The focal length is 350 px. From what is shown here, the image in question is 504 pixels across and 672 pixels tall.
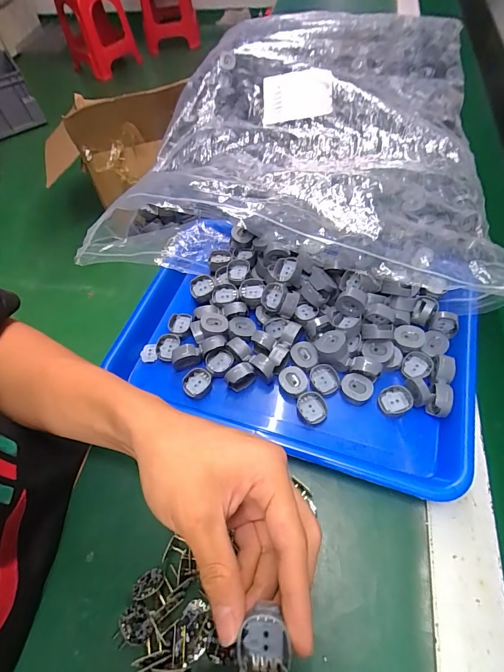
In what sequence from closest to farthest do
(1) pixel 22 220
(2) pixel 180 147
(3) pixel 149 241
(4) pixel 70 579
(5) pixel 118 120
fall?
(4) pixel 70 579 < (3) pixel 149 241 < (2) pixel 180 147 < (5) pixel 118 120 < (1) pixel 22 220

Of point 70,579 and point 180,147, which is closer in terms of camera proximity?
point 70,579

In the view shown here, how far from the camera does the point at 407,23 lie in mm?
602

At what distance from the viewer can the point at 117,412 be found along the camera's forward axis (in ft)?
0.73

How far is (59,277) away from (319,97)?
53.68 inches

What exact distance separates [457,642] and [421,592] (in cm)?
3.2

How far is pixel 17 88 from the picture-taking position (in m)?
1.82

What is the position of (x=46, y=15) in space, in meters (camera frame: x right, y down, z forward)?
(-1.178, -1.839, 2.055)

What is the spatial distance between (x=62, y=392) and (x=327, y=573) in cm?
23.7

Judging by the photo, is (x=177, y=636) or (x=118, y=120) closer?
(x=177, y=636)

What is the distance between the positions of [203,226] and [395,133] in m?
0.28

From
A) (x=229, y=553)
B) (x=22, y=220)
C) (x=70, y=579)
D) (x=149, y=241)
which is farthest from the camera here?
(x=22, y=220)

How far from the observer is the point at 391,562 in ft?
0.86

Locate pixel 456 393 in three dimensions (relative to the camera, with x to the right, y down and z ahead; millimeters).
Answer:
(177, 50, 305)

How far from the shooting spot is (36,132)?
193.2cm

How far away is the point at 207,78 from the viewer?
561 mm

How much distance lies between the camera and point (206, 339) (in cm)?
34.9

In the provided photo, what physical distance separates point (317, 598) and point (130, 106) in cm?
132.4

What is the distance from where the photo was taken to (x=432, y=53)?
581mm

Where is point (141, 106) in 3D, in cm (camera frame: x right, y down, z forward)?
(-34.2, -70.9, 110.4)

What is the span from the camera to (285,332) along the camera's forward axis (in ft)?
1.15

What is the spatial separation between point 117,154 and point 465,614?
1406 mm

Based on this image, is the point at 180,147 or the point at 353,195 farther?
the point at 180,147
